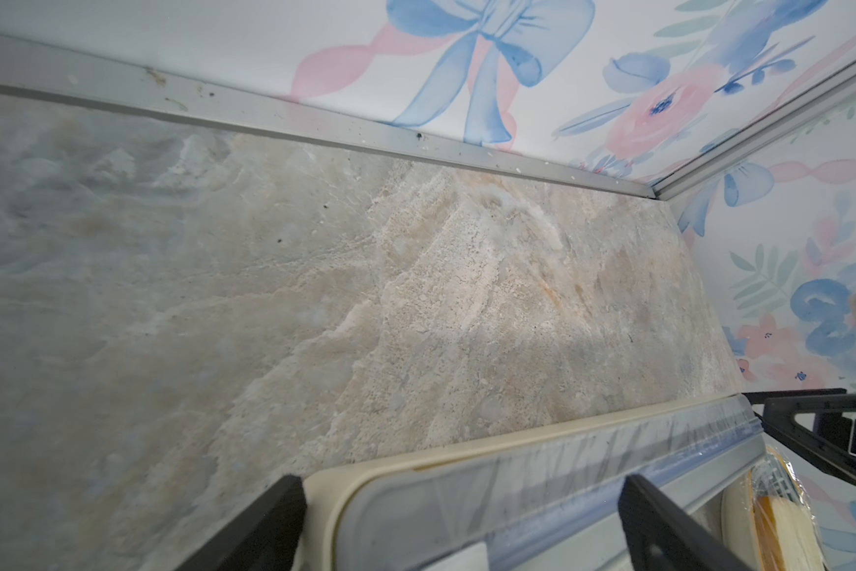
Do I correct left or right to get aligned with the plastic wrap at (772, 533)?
Right.

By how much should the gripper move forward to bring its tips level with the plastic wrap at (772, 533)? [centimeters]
10.9 cm.

